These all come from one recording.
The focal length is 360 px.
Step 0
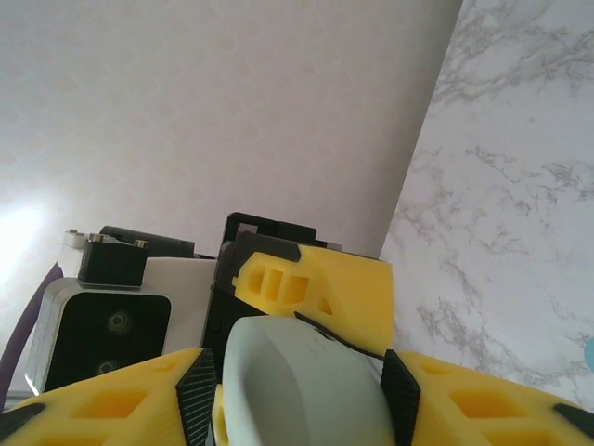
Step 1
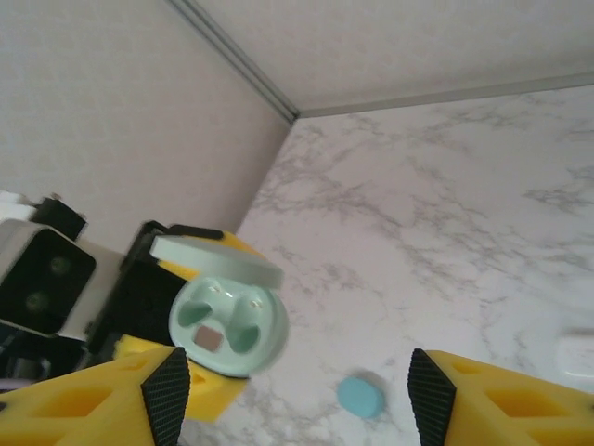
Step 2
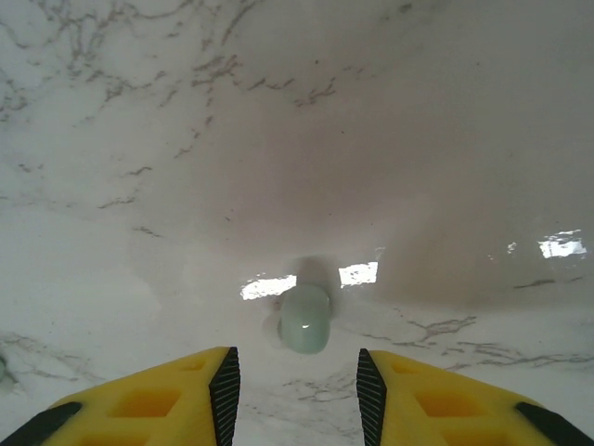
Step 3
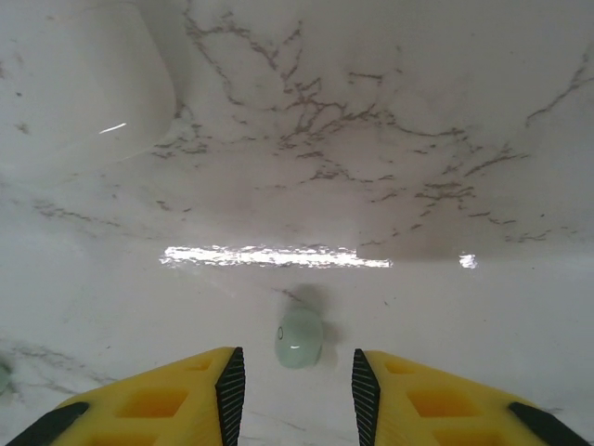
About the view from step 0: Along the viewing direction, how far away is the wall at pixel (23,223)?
60.1 cm.
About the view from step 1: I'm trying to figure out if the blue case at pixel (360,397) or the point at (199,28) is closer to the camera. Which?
The blue case at pixel (360,397).
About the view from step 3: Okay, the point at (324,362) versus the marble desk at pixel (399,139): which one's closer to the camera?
The marble desk at pixel (399,139).
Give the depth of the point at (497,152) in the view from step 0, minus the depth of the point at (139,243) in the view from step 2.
37.0 cm.
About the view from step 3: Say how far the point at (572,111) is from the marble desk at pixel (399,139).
3.9 cm.
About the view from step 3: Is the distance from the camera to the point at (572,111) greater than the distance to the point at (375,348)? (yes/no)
No.
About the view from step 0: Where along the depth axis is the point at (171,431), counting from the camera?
6.5 cm.
